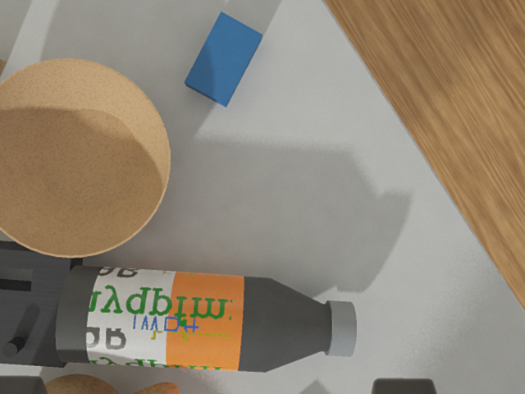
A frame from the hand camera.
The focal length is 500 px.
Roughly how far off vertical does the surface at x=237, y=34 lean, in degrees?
90
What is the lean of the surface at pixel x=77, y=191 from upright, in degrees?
90
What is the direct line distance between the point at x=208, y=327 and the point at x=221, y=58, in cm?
15
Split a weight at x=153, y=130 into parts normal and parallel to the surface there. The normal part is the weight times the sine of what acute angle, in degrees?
34
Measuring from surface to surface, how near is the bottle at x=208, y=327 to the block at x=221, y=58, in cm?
9
